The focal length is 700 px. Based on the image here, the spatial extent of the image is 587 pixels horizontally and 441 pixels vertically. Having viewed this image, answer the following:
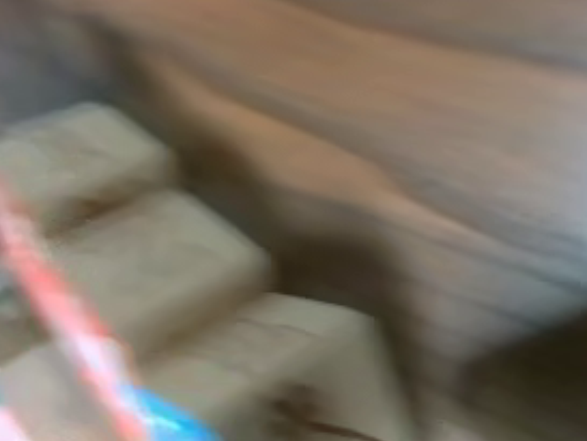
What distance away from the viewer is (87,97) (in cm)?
15.6

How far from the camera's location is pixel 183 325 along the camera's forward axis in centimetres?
11.0

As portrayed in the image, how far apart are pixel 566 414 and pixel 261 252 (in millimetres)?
59

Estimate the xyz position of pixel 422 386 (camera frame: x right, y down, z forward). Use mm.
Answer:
(19, 24, 98)

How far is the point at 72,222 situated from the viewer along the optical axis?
0.127m

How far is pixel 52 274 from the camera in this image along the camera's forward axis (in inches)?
4.69

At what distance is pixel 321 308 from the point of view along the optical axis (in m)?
0.107

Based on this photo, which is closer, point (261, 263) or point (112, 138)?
point (261, 263)

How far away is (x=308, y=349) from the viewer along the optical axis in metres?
0.098

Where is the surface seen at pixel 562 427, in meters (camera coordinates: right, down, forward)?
(0.031, 0.024, 0.077)

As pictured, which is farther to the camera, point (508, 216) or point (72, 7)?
point (72, 7)

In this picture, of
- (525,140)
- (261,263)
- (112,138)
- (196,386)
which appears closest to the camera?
(525,140)

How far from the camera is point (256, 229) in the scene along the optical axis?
0.388ft

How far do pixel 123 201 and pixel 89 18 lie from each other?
0.115 feet

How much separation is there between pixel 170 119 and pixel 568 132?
8.0cm

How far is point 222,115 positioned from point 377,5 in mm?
43

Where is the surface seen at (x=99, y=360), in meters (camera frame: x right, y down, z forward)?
(-0.031, 0.023, 0.117)

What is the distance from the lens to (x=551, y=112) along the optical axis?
6.1 centimetres

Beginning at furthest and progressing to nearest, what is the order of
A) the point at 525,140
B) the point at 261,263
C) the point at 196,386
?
the point at 261,263, the point at 196,386, the point at 525,140

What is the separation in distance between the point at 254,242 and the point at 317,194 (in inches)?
1.02

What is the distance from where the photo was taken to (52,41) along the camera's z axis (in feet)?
0.519

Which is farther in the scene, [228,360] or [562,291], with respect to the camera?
[228,360]
